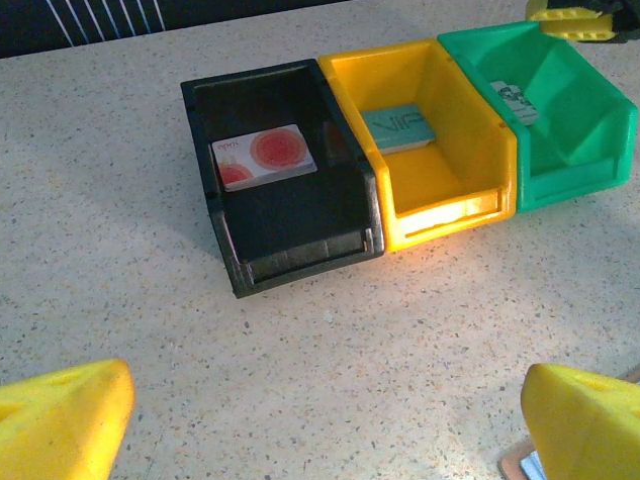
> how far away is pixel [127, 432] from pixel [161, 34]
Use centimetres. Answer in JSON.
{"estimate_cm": 45.4}
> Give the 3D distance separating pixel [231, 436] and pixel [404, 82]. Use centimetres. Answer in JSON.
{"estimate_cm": 35.1}
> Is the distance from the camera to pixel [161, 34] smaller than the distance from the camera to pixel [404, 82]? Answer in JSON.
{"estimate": false}
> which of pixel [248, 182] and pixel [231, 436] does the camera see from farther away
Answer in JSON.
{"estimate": "pixel [248, 182]"}
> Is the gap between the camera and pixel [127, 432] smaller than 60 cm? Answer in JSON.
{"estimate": true}
